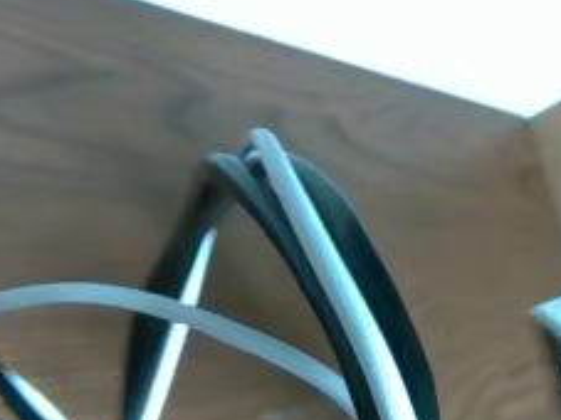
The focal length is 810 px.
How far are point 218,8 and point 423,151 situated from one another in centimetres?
26.1

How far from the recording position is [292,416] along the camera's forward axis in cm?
54.1

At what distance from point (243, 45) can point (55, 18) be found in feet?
0.541

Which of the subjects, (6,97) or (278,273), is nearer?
(6,97)

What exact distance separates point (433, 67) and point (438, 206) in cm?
14.8

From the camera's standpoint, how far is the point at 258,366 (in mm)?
540

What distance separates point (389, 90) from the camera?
2.605 ft

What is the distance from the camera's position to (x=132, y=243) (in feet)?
1.690

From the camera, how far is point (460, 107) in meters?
0.886

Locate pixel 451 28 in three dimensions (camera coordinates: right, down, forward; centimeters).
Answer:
(16.2, -17.0, 75.1)

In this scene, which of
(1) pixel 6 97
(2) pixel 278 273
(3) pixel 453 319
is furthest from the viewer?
(3) pixel 453 319

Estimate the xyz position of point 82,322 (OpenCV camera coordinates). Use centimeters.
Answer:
(-10.7, 6.4, 46.9)

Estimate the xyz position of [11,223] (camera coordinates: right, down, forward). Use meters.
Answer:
(-0.143, 0.009, 0.467)

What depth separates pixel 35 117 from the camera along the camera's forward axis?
50.8 cm

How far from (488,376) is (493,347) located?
37 millimetres

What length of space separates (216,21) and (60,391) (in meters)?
0.329

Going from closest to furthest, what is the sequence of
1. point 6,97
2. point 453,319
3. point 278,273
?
point 6,97 → point 278,273 → point 453,319

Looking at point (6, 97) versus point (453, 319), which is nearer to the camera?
point (6, 97)

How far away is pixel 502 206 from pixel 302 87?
29.5 cm

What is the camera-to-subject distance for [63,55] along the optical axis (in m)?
0.540

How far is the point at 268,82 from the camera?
2.193 feet

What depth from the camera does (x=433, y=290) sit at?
712 millimetres
